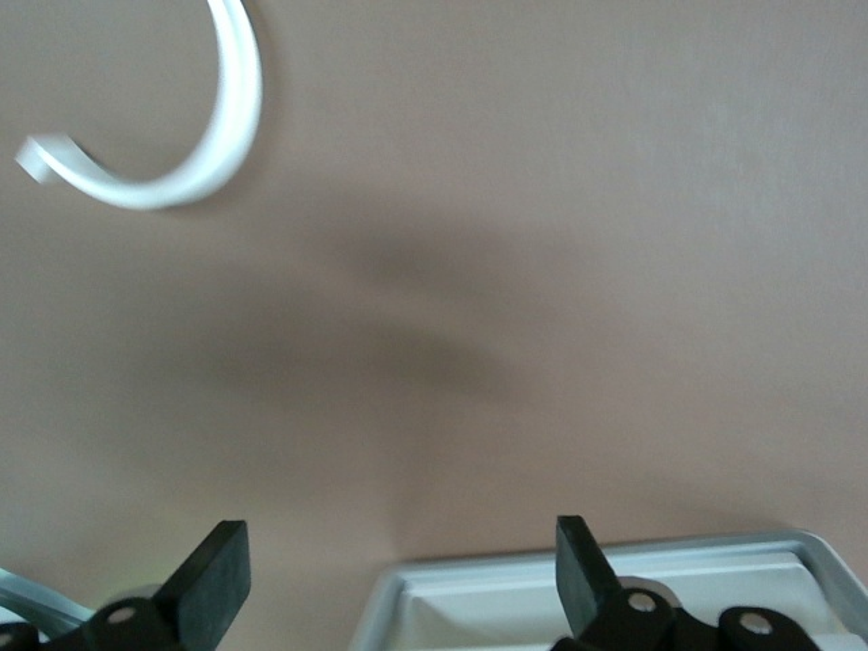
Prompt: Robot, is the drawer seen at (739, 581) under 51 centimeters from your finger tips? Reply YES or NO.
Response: YES

